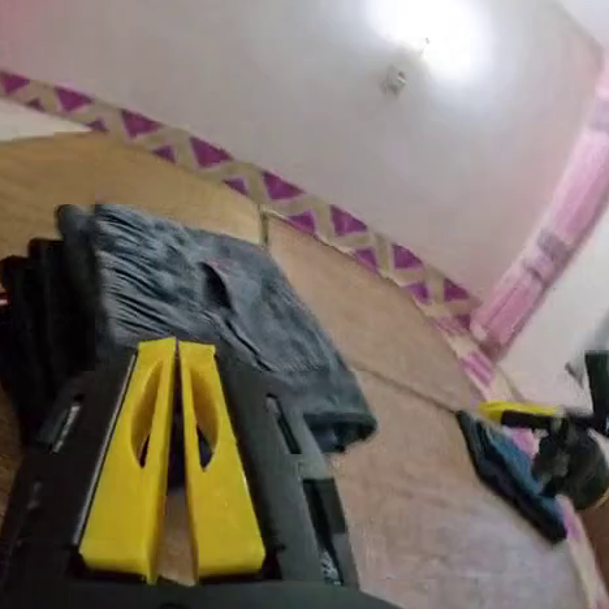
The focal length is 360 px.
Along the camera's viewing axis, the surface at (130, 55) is one hundred forty-six centimetres out.
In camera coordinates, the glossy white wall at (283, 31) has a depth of one hundred fifty-six centimetres.
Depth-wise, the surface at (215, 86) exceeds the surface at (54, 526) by one hundred fifty-seven centimetres.
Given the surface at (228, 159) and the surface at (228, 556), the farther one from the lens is the surface at (228, 159).
